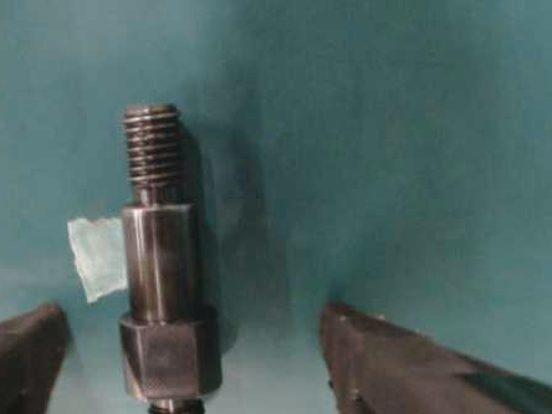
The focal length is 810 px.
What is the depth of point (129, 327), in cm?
14.7
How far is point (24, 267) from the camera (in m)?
0.158
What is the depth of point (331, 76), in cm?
14.7
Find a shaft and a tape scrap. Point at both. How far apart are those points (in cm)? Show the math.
Shaft: pixel (163, 305), depth ≈ 14.6 cm
Tape scrap: pixel (97, 257), depth ≈ 15.8 cm
Difference in the image plane ≈ 1.6 cm
Depth difference = 15.8 - 14.6 = 1.2 cm
Straight-line distance = √(difference in the image plane² + depth difference²) = √(1.6² + 1.2²) = 2.0 cm
